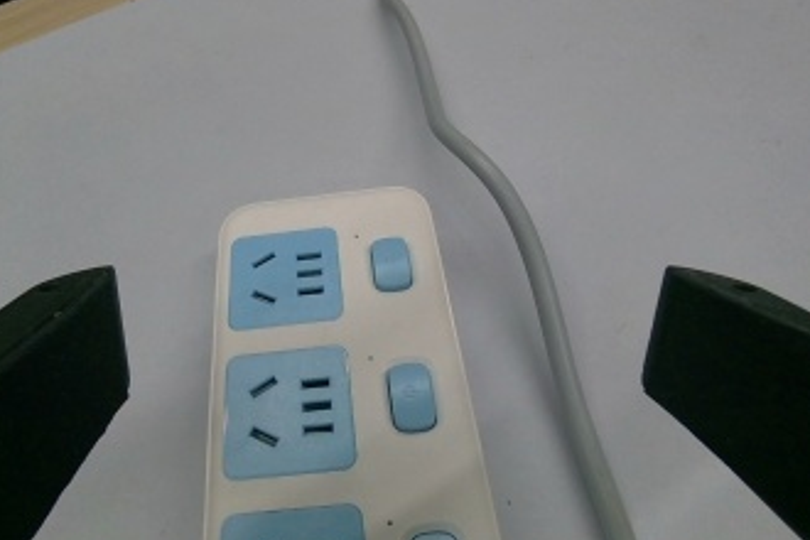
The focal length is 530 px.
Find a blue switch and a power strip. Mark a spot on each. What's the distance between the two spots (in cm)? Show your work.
Blue switch: pixel (413, 398), depth ≈ 14.0 cm
Power strip: pixel (347, 492), depth ≈ 13.0 cm
Offset across the image ≈ 2.7 cm
Depth offset = 14.0 - 13.0 = 1.0 cm
Distance = √(offset across the image² + depth offset²) = √(2.7² + 1.0²) = 2.9 cm
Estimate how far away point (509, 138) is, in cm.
22.3
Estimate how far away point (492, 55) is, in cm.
25.1
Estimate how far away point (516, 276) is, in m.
0.189
